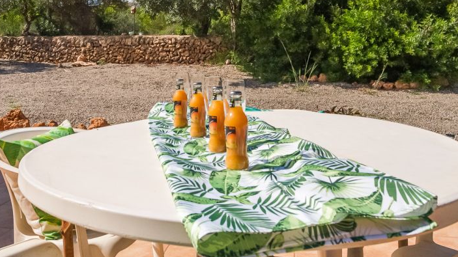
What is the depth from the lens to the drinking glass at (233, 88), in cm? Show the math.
Edges: (241, 78), (242, 107)
Real size across the line of sight ≈ 9.3 cm
Size in pixels = √((242 - 241)² + (107 - 78)²) = 29 px
Focal length ≈ 420 px
Distance from the camera = focal length × real size / size in pixels = 420 × 9.3 / 29 = 134.7 cm
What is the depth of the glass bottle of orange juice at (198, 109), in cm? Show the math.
Edges: (196, 82), (198, 137)
Real size across the line of sight ≈ 18.9 cm
Size in pixels = √((198 - 196)² + (137 - 82)²) = 55 px
Distance from the camera = focal length × real size / size in pixels = 420 × 18.9 / 55 = 144.3 cm
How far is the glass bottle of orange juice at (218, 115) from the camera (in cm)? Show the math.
Edges: (216, 86), (217, 152)
Real size across the line of sight ≈ 19.7 cm
Size in pixels = √((217 - 216)² + (152 - 86)²) = 66 px
Distance from the camera = focal length × real size / size in pixels = 420 × 19.7 / 66 = 125.4 cm
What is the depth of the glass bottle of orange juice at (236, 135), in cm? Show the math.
Edges: (236, 91), (237, 170)
Real size across the line of sight ≈ 20.8 cm
Size in pixels = √((237 - 236)² + (170 - 91)²) = 79 px
Distance from the camera = focal length × real size / size in pixels = 420 × 20.8 / 79 = 110.6 cm
